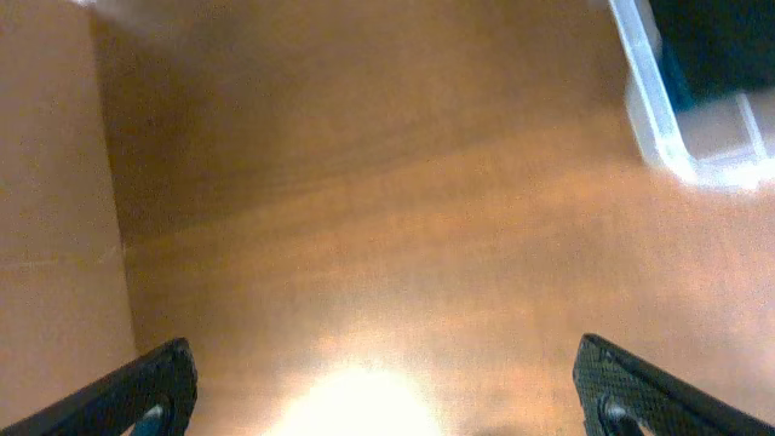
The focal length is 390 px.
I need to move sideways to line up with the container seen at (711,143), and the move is 26.4 cm to the right.
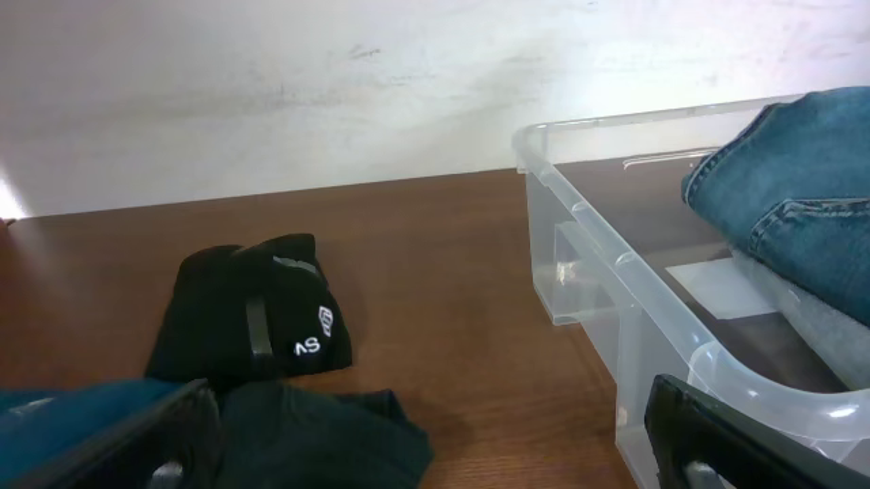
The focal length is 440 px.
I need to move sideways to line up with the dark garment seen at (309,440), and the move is 6.7 cm to the left.
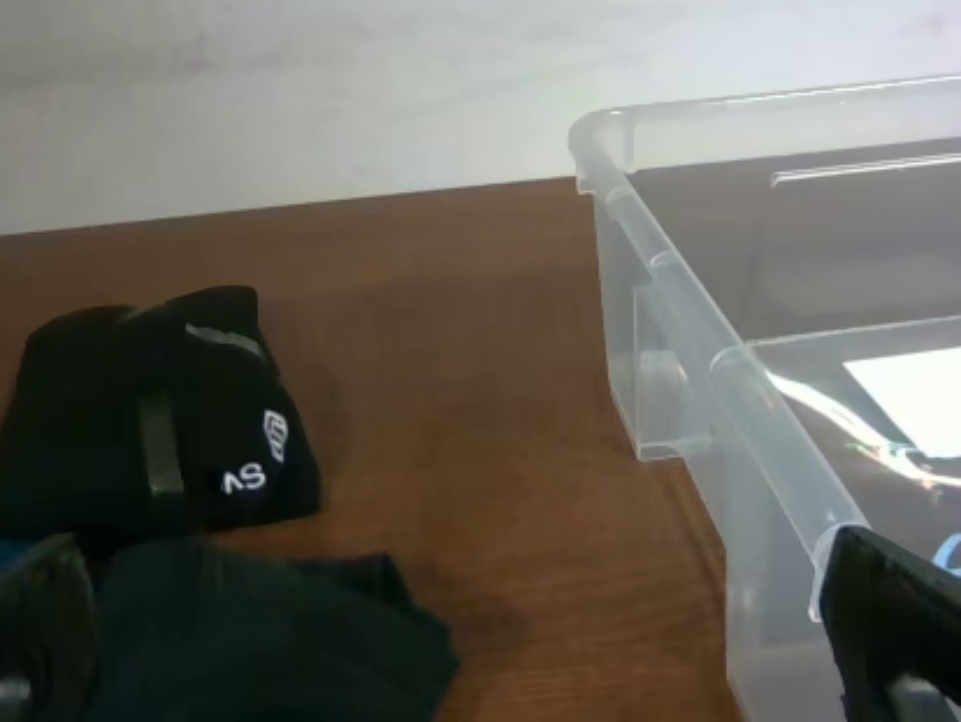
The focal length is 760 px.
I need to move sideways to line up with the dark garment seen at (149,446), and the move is 12.6 cm to the left.
